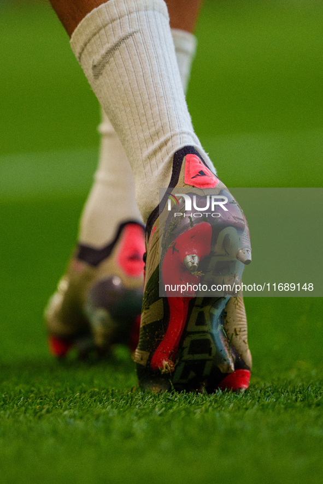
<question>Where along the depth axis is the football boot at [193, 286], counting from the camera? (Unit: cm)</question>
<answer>75.2</answer>
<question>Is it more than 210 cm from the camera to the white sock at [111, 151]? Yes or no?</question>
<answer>no</answer>
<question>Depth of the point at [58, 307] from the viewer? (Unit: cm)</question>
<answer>120.0</answer>
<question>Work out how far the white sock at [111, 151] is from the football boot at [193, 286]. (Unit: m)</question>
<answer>0.438</answer>
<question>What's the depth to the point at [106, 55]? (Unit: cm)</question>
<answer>81.1</answer>
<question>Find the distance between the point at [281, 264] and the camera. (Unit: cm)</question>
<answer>92.5</answer>
